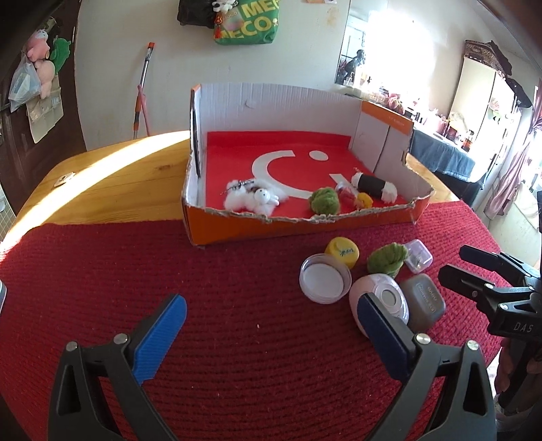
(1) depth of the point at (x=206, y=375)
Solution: around 10.5 cm
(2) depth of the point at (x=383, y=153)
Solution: around 28.3 cm
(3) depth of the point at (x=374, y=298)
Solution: around 9.3 cm
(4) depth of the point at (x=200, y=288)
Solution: around 14.8 cm
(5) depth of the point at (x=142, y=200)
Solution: around 21.7 cm
